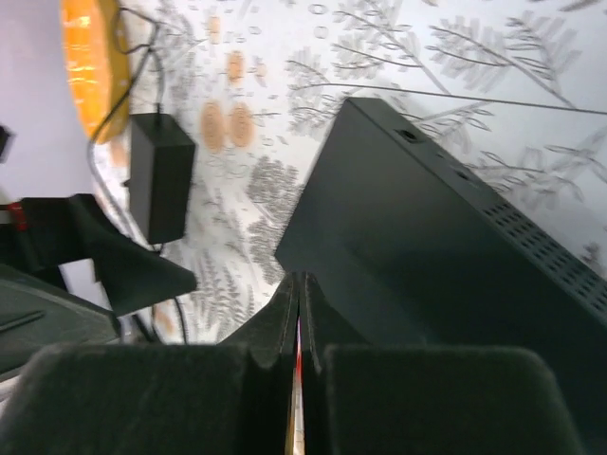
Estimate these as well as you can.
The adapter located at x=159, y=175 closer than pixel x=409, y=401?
no
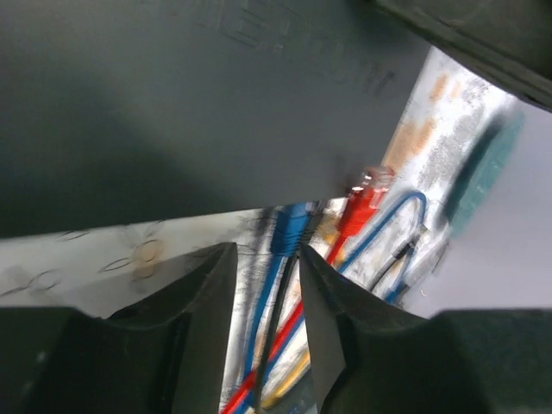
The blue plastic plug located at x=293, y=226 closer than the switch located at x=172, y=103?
no
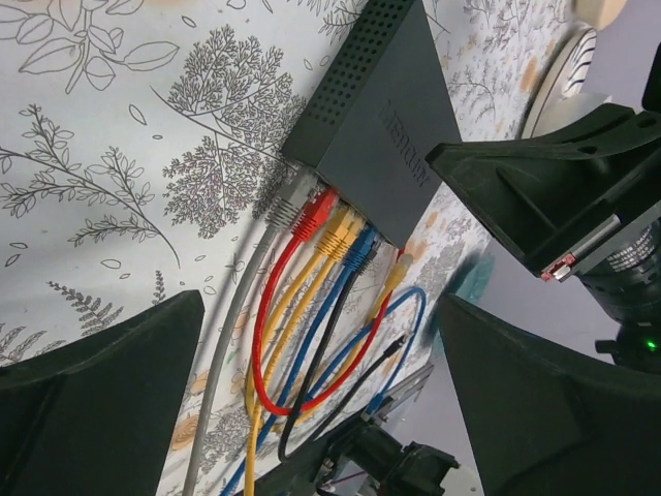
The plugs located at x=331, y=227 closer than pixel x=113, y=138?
no
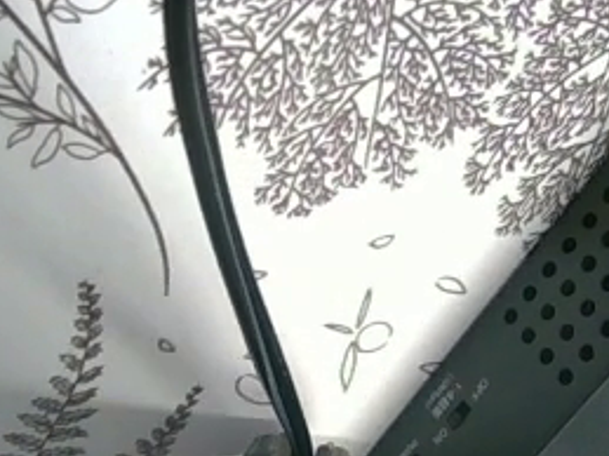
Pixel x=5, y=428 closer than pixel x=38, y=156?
no
